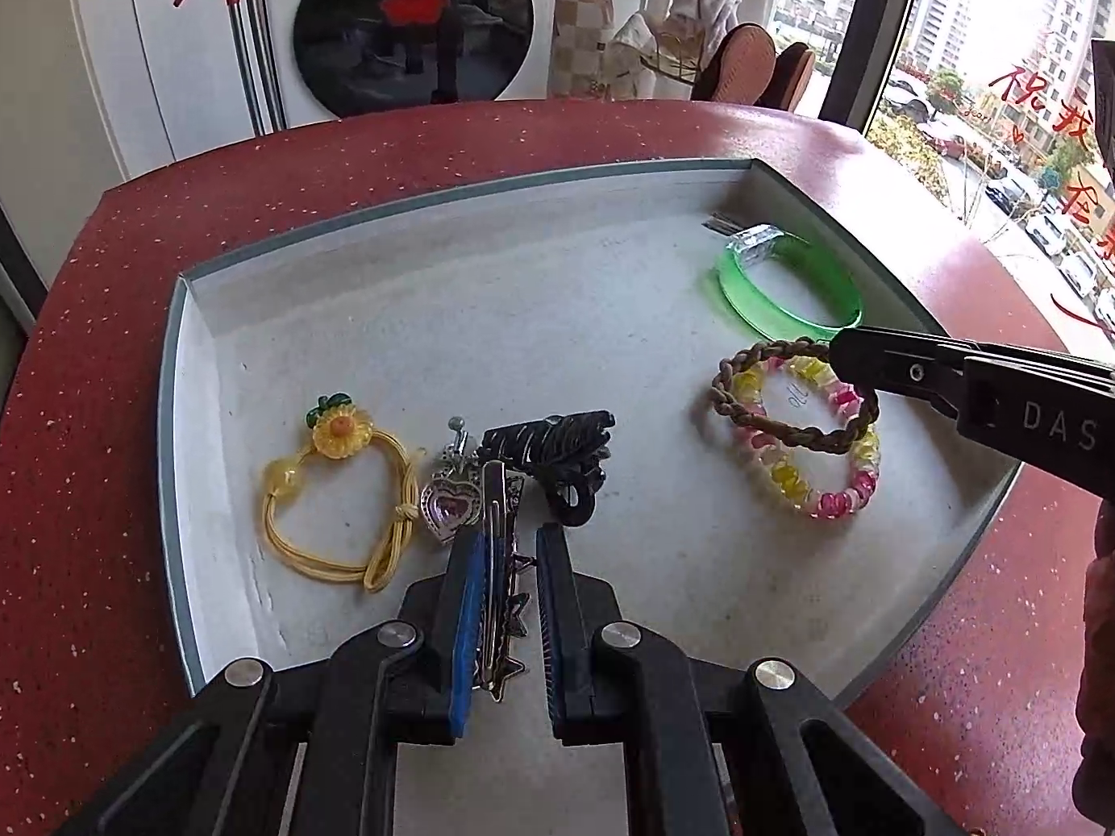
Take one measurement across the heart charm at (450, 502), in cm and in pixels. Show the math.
Actual size ≈ 1.8 cm
Opposite edges: (425, 523), (474, 484)
Apparent size = √((474 − 425)² + (523 − 484)²) = 63 px
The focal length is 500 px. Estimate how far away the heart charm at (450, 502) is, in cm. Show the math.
Distance = focal length × actual size / apparent size = 500 × 1.8 / 63 = 14.3 cm
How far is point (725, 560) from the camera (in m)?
0.136
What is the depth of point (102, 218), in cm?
25.1
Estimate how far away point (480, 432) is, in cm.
15.8
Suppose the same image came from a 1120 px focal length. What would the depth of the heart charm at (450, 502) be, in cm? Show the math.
Distance = focal length × actual size / apparent size = 1120 × 1.8 / 63 = 32.0 cm
